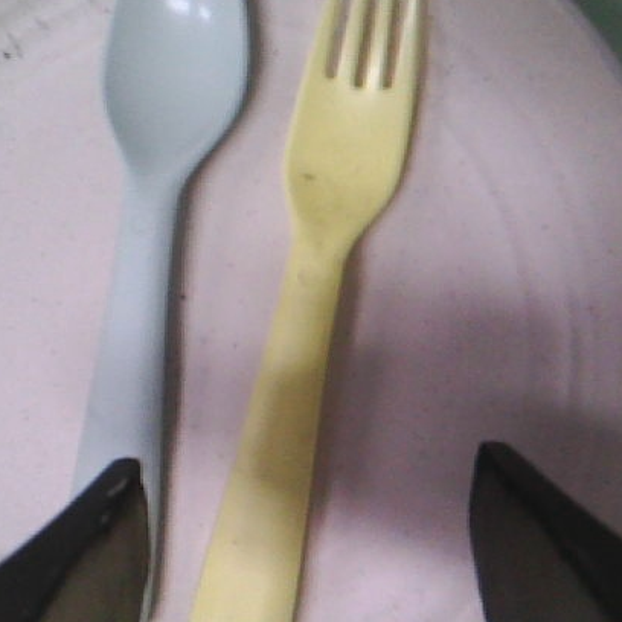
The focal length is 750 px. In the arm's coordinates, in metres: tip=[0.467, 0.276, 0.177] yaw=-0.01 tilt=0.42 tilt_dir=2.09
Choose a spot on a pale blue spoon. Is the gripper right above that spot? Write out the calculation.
Pale blue spoon: pixel (160, 185)
Spot straight below the gripper: (367, 454)
Gap right in the image ≈ -0.040 m
Gap up in the image ≈ 0.057 m
Image right, in the arm's axes = (cos(yaw), sin(yaw)) = (cos(-0.01), sin(-0.01)) = (1.000, -0.010)
Image up, in the arm's axes = (-sin(yaw), cos(yaw)) = (0.010, 1.000)
Move = gap right * image right + gap up * image up = -0.040 * (1.000, -0.010) + 0.057 * (0.010, 1.000) = (-0.039, 0.057) m
Target = tip + move = (0.467, 0.276) + (-0.039, 0.057) = (0.428, 0.333) m
Distance to move = sqrt((-0.039)^2 + 0.057^2) = 0.069 m
Lined up (within 0.02 m)? 0.069 >= 0.02, so no
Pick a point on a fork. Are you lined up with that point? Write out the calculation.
Fork: pixel (310, 337)
Spot straight below the gripper: (367, 454)
Gap right in the image ≈ -0.010 m
Gap up in the image ≈ 0.025 m
Image right, in the arm's axes = (cos(yaw), sin(yaw)) = (cos(-0.01), sin(-0.01)) = (1.000, -0.010)
Image up, in the arm's axes = (-sin(yaw), cos(yaw)) = (0.010, 1.000)
Move = gap right * image right + gap up * image up = -0.010 * (1.000, -0.010) + 0.025 * (0.010, 1.000) = (-0.010, 0.025) m
Target = tip + move = (0.467, 0.276) + (-0.010, 0.025) = (0.457, 0.301) m
Distance to move = sqrt((-0.010)^2 + 0.025^2) = 0.027 m
Lined up (within 0.02 m)? 0.027 >= 0.02, so no
